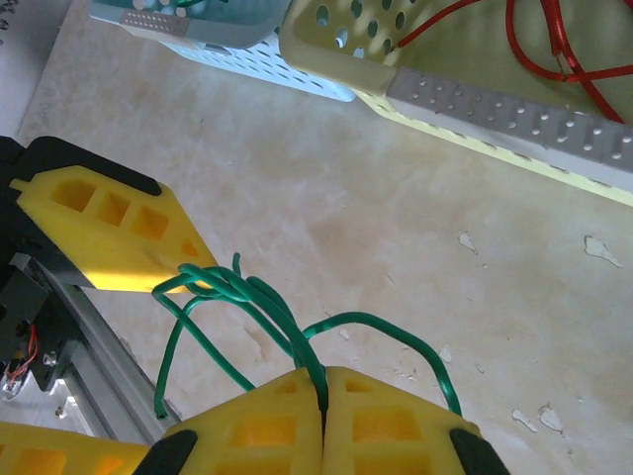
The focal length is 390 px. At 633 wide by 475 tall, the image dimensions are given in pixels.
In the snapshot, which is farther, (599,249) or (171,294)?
(171,294)

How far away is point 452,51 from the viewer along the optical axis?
203mm

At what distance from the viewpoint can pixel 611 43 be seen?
0.165 metres

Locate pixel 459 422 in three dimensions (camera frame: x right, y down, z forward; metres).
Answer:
(0.024, 0.031, 0.066)

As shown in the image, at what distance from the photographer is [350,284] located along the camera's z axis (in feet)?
0.713

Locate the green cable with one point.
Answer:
(378, 321)

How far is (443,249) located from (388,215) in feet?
0.118

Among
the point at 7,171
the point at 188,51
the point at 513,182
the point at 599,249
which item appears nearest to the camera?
the point at 7,171

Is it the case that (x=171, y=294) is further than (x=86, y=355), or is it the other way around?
(x=86, y=355)

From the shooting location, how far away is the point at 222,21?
317 mm

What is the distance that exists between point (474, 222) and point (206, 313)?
187 millimetres

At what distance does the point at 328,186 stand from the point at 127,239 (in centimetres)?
13.9

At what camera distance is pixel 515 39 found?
18.6 centimetres

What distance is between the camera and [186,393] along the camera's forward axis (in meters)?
0.271

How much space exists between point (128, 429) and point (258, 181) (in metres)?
0.218

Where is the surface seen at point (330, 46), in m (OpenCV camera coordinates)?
(0.006, -0.090, 0.178)

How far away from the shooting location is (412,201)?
0.674 feet

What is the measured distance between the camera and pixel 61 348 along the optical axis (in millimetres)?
355
